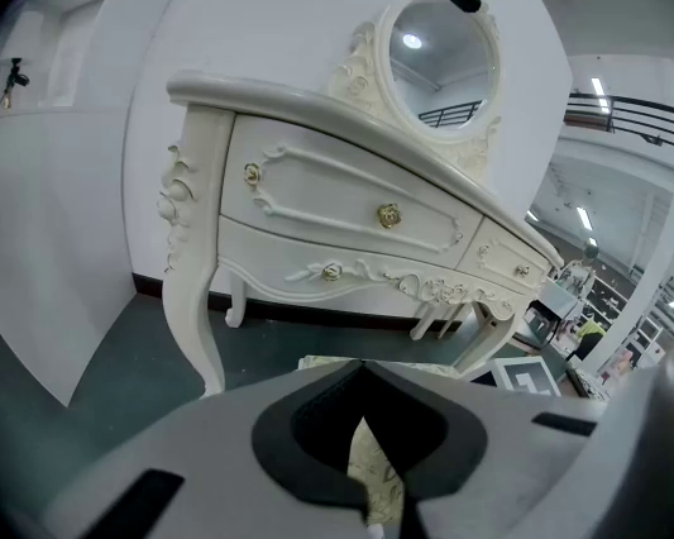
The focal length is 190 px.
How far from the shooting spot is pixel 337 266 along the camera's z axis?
25.5 centimetres

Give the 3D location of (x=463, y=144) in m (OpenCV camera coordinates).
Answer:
(0.453, -0.466, 0.539)

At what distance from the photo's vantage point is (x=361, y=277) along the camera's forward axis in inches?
11.15

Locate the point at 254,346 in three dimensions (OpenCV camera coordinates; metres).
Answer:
(-0.338, 0.308, 0.734)

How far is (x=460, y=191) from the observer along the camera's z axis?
0.23 meters

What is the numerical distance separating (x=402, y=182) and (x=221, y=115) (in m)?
0.23

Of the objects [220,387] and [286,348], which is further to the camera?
[286,348]

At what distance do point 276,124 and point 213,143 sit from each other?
7.8cm

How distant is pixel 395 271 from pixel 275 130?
24.9 centimetres

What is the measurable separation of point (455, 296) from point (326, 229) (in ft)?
1.04

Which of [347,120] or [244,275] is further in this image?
[244,275]

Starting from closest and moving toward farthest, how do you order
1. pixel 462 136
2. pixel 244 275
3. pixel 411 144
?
pixel 411 144, pixel 244 275, pixel 462 136

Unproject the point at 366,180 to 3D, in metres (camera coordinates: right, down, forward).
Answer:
(0.032, -0.103, 0.206)

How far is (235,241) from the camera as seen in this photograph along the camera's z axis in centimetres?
23.5

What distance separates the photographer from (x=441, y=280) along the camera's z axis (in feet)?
1.09

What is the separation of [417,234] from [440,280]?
0.12 m

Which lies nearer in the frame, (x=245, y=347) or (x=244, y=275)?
(x=244, y=275)

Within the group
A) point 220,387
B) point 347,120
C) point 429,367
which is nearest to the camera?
point 347,120

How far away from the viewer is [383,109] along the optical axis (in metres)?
0.47

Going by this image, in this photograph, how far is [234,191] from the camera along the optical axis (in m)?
0.20

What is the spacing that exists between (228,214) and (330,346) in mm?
761

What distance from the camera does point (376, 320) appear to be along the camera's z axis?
0.99 metres

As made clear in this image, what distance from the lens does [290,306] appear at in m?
0.85
